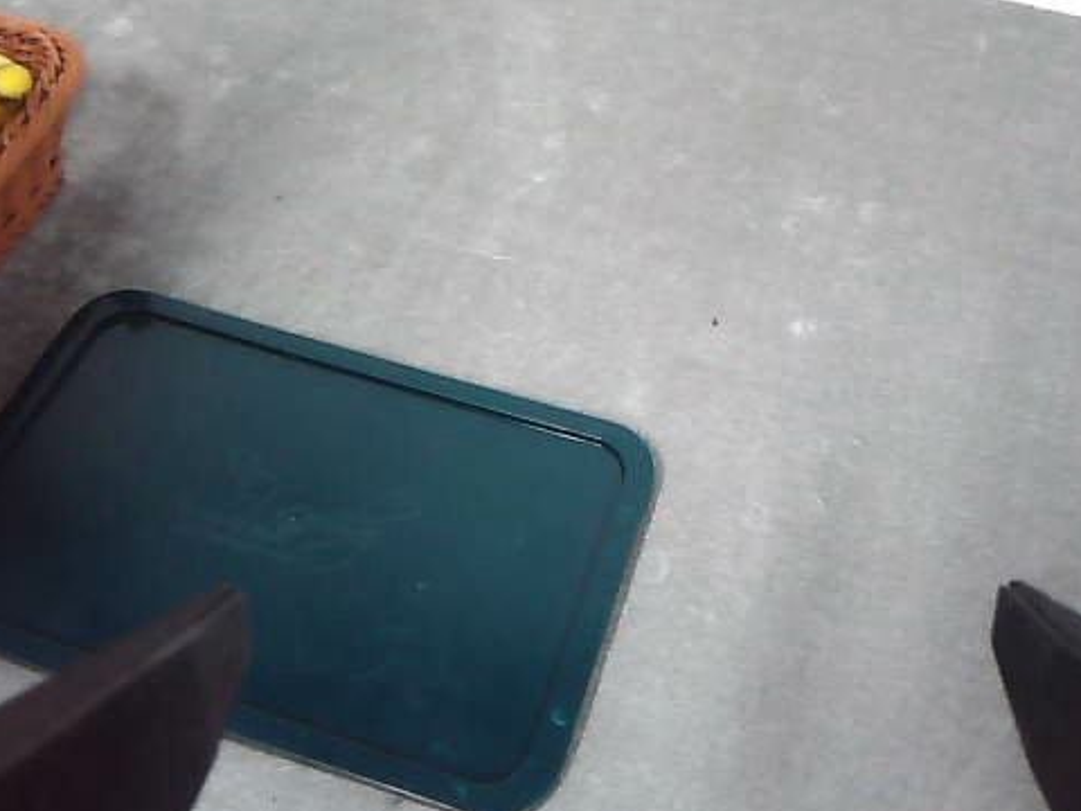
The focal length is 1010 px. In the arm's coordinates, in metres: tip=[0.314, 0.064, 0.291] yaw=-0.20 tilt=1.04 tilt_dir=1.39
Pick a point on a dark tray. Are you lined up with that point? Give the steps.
Dark tray: at (284, 544)
Going straight down, the gripper lands: below the picture
Error right in the picture ≈ -0.137 m
Error up in the picture ≈ 0.142 m
Picture right, in the arm's axes = (cos(yaw), sin(yaw)) = (cos(-0.20), sin(-0.20)) = (0.980, -0.199)
Picture up, in the arm's axes = (-sin(yaw), cos(yaw)) = (0.199, 0.980)
Move = error right × picture right + error up × picture up = -0.137 × (0.980, -0.199) + 0.142 × (0.199, 0.980) = (-0.106, 0.166) m
Goal = tip + move = (0.314, 0.064) + (-0.106, 0.166) = (0.208, 0.230) m
Distance to move = √((-0.106)² + 0.166²) = 0.197 m
Lined up (within 0.02 m)? 0.197 ≥ 0.02, so no
